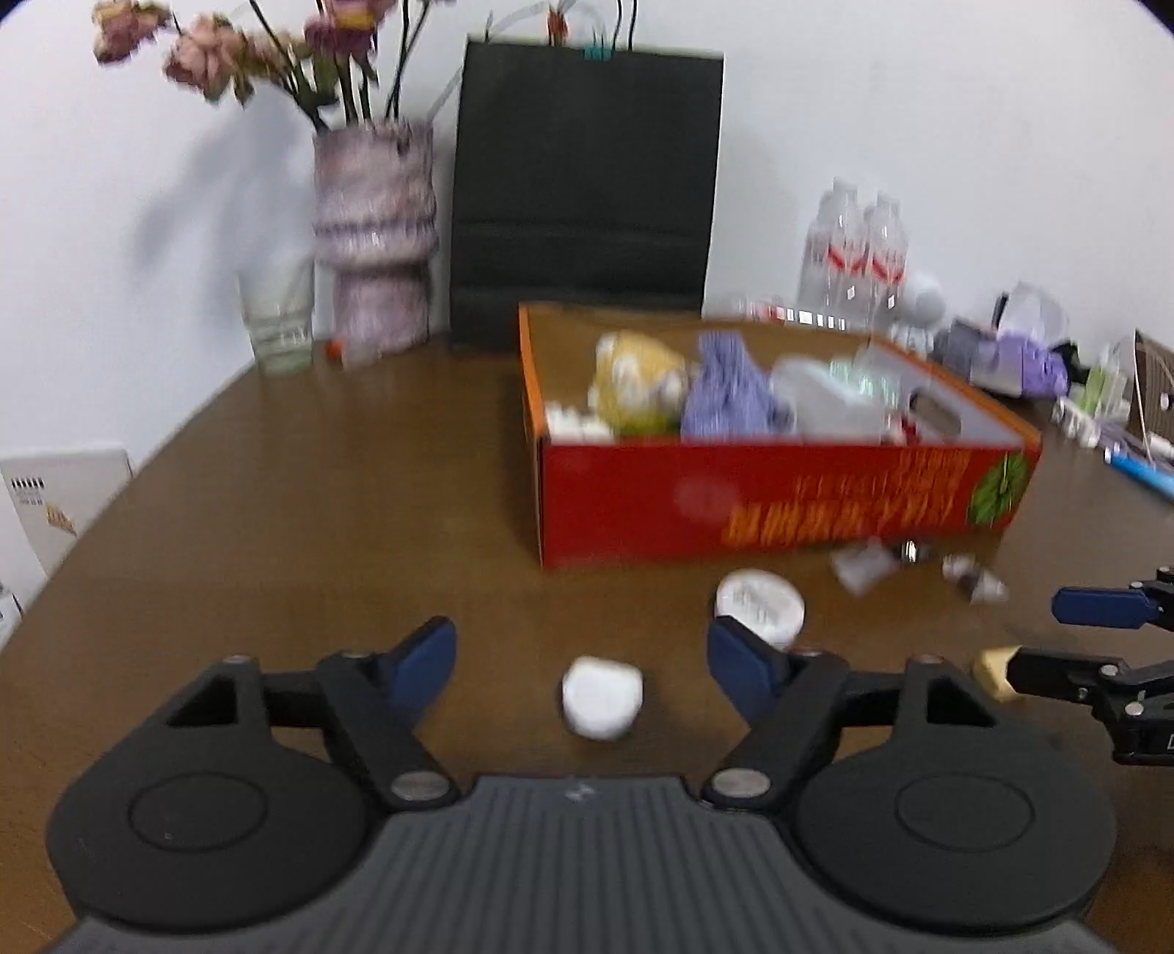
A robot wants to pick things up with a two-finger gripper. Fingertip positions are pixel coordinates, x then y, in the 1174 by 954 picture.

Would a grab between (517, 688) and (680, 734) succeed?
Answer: Yes

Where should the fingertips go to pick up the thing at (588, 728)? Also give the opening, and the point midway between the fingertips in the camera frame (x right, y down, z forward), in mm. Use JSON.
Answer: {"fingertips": [[531, 702], [668, 717]], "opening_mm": 50, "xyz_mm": [6, 80, 189]}

